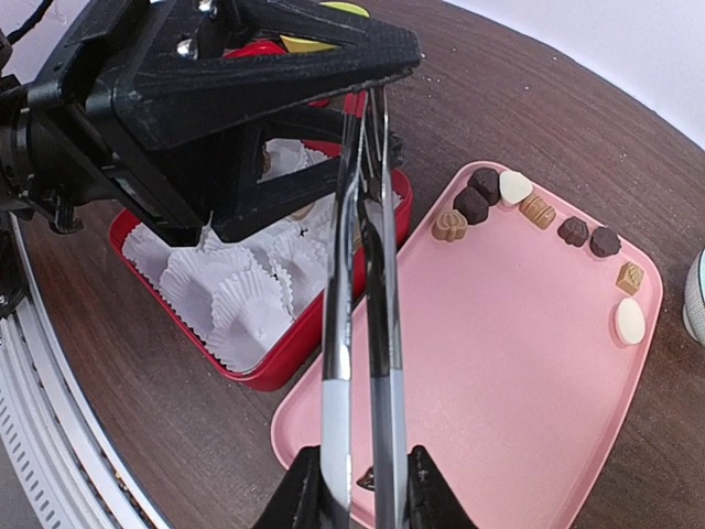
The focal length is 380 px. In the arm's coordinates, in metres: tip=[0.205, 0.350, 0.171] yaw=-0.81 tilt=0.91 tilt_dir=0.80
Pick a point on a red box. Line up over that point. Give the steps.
Red box: at (297, 344)
Going straight down, the gripper lands at: (364, 462)
Error right in the image: about -0.048 m
Error up in the image: about 0.070 m
Image right, in the arm's axes = (cos(yaw), sin(yaw)) = (cos(-0.81), sin(-0.81)) = (0.689, -0.724)
Image up, in the arm's axes = (-sin(yaw), cos(yaw)) = (0.724, 0.689)
Move = error right * image right + error up * image up = -0.048 * (0.689, -0.724) + 0.070 * (0.724, 0.689) = (0.018, 0.083) m
New position = tip + move = (0.205, 0.350) + (0.018, 0.083) = (0.223, 0.433) m
Distance to move = sqrt(0.018^2 + 0.083^2) = 0.085 m
Lined up before the move (within 0.02 m)? 0.085 >= 0.02, so no
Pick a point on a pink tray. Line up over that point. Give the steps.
Pink tray: at (522, 379)
Going straight down, the gripper lands at: (364, 462)
Error right in the image: about 0.109 m
Error up in the image: about 0.044 m
Image right, in the arm's axes = (cos(yaw), sin(yaw)) = (cos(-0.81), sin(-0.81)) = (0.689, -0.724)
Image up, in the arm's axes = (-sin(yaw), cos(yaw)) = (0.724, 0.689)
Move = error right * image right + error up * image up = 0.109 * (0.689, -0.724) + 0.044 * (0.724, 0.689) = (0.107, -0.049) m
New position = tip + move = (0.205, 0.350) + (0.107, -0.049) = (0.312, 0.301) m
Distance to move = sqrt(0.107^2 + (-0.049)^2) = 0.118 m
Lined up before the move (within 0.02 m)? 0.118 >= 0.02, so no
